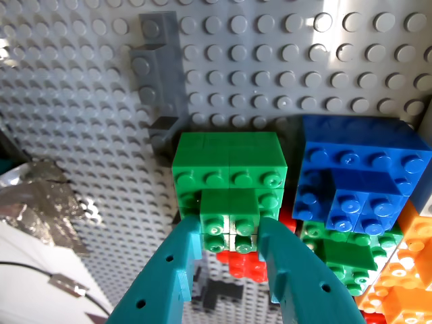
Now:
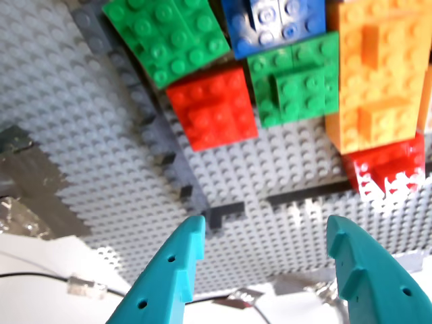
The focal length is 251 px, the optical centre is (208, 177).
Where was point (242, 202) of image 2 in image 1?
[242, 287]
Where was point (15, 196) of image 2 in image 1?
[31, 206]
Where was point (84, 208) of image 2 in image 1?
[91, 237]
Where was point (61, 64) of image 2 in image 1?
[119, 137]
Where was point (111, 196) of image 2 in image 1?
[121, 238]
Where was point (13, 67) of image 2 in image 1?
[71, 123]
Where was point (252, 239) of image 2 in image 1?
[238, 311]
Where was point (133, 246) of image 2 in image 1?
[125, 277]
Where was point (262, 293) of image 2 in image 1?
out of view
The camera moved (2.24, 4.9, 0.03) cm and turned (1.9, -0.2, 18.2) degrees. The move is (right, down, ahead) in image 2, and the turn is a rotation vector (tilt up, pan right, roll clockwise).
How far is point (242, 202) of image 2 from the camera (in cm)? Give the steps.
Same point in image 1: (242, 287)
Lens distortion: small
With the camera's turn undone = (242, 287) rotated by (-1.9, 0.2, -18.2) degrees = (278, 280)
Disparity in y = 280 - 202 = 78 px
Pixels from centre = 280 - 177 = 103 px
Depth = (focal length * move down - pixels from centre * move ahead) / disparity = (251 * 4.9 - 103 * 0.03) / 78 = (1229.9 - 3.09) / 78 = 1226.81 / 78 = 15.7 cm
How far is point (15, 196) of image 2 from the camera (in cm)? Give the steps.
Same point in image 1: (31, 206)
Lens distortion: too large to triangulate
Estimated depth: about 17.0 cm
